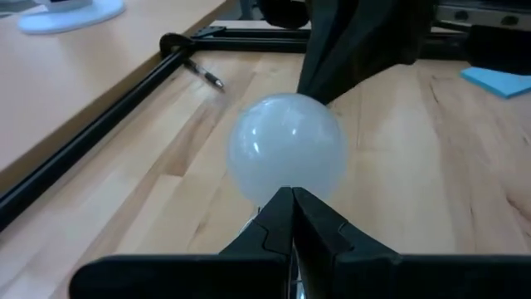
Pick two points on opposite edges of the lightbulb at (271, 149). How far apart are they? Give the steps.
Physical size: about 5.7 cm
Edge pixels: (227, 154), (345, 142)
Size in the image = sqrt((345 - 227)^2 + (154 - 142)^2) = 119 px
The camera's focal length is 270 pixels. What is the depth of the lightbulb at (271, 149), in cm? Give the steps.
Distance from the camera = focal length * physical size / size in the image = 270 * 5.7 / 119 = 12.9 cm
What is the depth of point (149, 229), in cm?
25.5
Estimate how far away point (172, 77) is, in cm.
48.0
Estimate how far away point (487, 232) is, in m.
0.227
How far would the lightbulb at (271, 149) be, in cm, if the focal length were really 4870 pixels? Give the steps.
Distance from the camera = focal length * physical size / size in the image = 4870 * 5.7 / 119 = 233.3 cm
